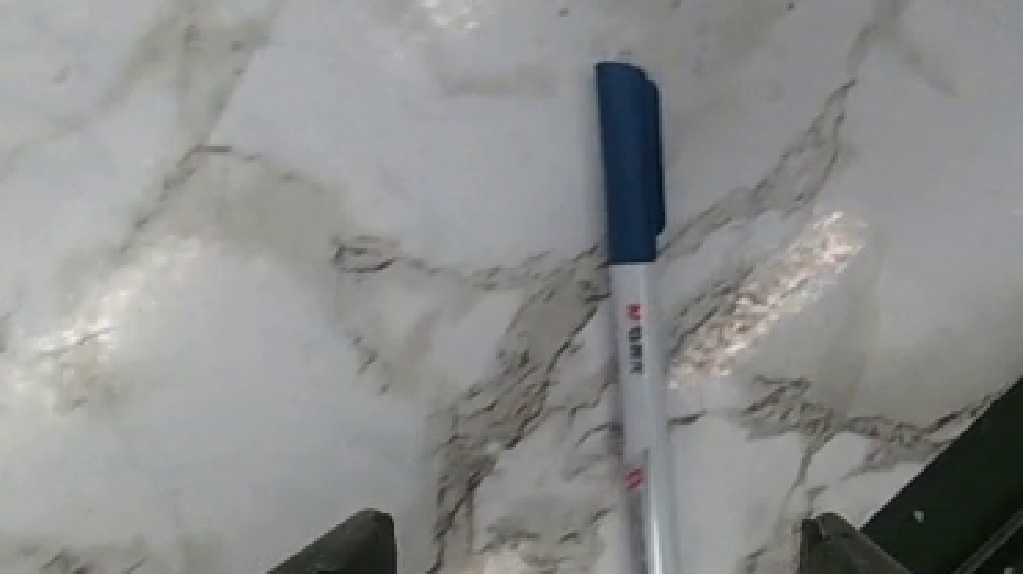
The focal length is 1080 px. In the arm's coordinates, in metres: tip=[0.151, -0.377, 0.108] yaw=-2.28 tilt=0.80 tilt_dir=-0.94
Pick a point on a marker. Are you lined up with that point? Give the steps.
Marker: pixel (627, 92)
Going straight down, the gripper lands at: (522, 448)
Error right in the image ≈ 0.022 m
Error up in the image ≈ 0.076 m
Image right, in the arm's axes = (cos(yaw), sin(yaw)) = (cos(-2.28), sin(-2.28)) = (-0.651, -0.759)
Image up, in the arm's axes = (-sin(yaw), cos(yaw)) = (0.759, -0.651)
Move = error right * image right + error up * image up = 0.022 * (-0.651, -0.759) + 0.076 * (0.759, -0.651) = (0.043, -0.066) m
New position = tip + move = (0.151, -0.377) + (0.043, -0.066) = (0.194, -0.443) m
Length of the move = sqrt(0.043^2 + (-0.066)^2) = 0.079 m
Lined up (within 0.02 m)? 0.079 >= 0.02, so no
